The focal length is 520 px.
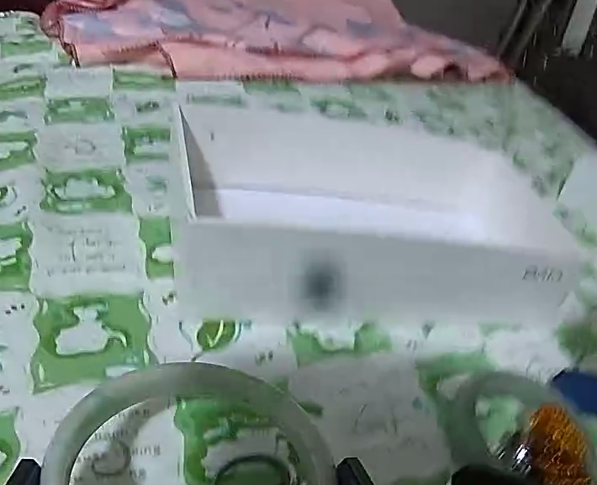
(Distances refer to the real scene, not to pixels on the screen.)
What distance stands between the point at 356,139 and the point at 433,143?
0.155 ft

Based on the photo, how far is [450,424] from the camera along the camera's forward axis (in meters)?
0.18

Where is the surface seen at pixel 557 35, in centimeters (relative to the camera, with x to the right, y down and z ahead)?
(47.3, -38.0, 79.0)

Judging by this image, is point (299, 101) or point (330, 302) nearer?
point (330, 302)

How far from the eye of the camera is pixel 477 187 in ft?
0.96

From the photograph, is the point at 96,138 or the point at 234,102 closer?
the point at 96,138

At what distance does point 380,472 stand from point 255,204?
140 millimetres

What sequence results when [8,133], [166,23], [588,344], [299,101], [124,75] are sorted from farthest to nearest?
[166,23] → [299,101] → [124,75] → [8,133] → [588,344]

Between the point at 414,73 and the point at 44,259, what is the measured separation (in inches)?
16.63

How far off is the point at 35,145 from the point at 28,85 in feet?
0.32

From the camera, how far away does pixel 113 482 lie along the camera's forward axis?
0.13 m

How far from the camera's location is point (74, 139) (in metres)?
0.27

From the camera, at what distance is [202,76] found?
0.37 meters

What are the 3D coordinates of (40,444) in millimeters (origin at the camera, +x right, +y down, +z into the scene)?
(-75, 58, 130)

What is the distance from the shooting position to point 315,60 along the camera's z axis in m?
0.43

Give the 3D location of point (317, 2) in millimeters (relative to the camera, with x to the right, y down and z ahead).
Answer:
(42, -357, 713)

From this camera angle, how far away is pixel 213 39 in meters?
0.40

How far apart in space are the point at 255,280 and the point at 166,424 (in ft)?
0.20

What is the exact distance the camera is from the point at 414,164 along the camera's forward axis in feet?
0.91

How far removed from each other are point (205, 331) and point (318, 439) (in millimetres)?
75

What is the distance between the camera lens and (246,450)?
0.15m

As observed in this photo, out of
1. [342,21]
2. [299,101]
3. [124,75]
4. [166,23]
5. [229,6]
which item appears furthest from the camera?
[342,21]

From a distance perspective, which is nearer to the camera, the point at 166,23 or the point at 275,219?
the point at 275,219
